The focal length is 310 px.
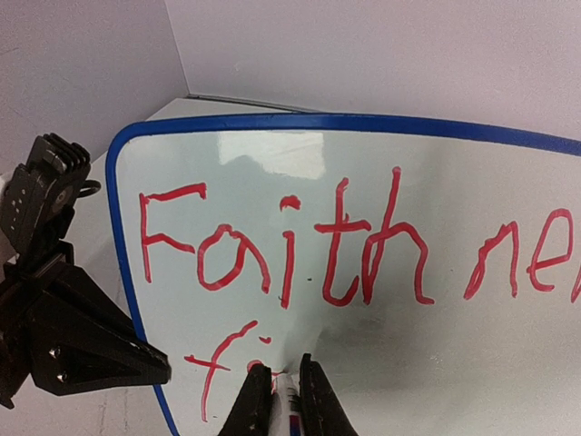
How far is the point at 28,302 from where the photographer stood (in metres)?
0.121

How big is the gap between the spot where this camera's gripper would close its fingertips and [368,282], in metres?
0.044

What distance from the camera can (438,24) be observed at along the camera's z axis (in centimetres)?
32.5

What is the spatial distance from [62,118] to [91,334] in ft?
1.532

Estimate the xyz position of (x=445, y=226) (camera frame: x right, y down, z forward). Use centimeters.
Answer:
(5.6, 0.2, 9.9)

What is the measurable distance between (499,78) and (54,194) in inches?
18.94

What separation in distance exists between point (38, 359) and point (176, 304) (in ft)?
0.311

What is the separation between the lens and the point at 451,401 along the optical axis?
12.1cm

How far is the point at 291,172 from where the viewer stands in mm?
105

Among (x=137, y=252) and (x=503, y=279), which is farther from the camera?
(x=137, y=252)

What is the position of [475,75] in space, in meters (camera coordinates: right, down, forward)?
(0.263, -0.198, 0.344)

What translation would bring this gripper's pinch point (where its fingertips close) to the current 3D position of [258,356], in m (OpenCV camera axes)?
(-0.014, 0.011, 0.038)

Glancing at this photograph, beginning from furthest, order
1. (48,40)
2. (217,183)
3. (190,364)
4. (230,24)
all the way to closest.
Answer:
(230,24) > (48,40) > (190,364) > (217,183)

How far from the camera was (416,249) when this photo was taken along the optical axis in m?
0.104

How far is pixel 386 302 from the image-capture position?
0.112 m

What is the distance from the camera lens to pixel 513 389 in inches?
4.44

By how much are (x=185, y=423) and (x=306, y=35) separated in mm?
514

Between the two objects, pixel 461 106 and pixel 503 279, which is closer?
pixel 503 279

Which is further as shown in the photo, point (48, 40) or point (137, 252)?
point (48, 40)

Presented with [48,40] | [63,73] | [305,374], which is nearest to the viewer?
[305,374]

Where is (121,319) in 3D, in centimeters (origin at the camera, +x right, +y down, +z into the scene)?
(-9.0, 5.5, 15.1)

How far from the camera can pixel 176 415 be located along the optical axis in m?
0.160

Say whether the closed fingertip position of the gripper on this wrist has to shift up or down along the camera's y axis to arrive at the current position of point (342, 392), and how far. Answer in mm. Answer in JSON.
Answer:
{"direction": "down", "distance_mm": 30}

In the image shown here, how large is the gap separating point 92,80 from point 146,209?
1.640 feet

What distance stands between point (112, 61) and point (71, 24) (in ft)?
0.367

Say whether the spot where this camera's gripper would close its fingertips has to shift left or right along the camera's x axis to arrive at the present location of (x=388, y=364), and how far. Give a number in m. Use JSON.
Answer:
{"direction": "right", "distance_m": 0.043}

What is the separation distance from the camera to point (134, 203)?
12.0 cm
